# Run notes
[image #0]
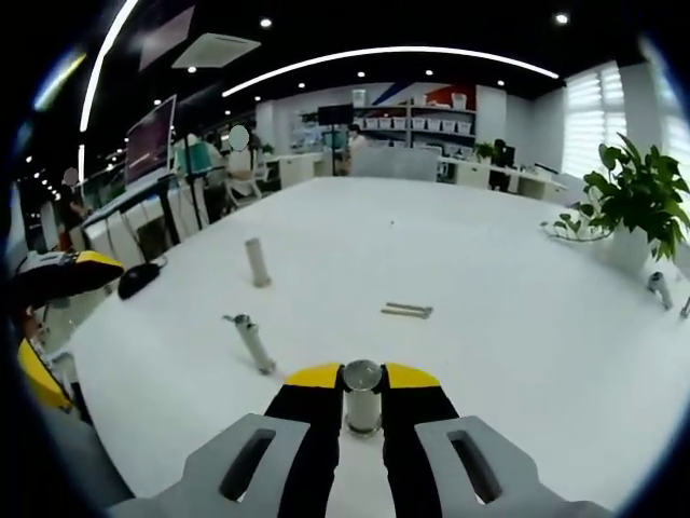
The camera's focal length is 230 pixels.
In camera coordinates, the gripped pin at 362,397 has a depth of 10 centimeters.
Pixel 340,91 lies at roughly 444 centimeters from the camera.
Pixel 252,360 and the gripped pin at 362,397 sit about 13 centimeters from each other.
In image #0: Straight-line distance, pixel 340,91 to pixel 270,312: 600 centimeters.
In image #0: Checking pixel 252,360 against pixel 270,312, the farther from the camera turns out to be pixel 270,312.
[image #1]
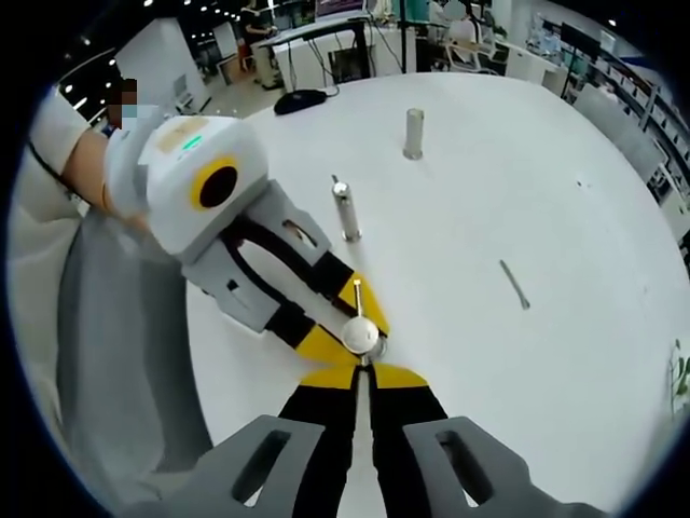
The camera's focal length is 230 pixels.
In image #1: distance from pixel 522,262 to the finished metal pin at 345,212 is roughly 18 centimeters
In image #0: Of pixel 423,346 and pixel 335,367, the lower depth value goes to pixel 335,367.
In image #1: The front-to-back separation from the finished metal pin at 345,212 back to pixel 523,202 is 4 centimeters.
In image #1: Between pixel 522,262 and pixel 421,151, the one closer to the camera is pixel 522,262.
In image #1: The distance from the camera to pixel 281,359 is 17 centimeters.
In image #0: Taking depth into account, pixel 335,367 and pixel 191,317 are 24 centimeters apart.
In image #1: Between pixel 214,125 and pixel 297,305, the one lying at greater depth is pixel 297,305.
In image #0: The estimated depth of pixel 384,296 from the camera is 27 centimeters.
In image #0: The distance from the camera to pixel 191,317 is 23 centimeters.
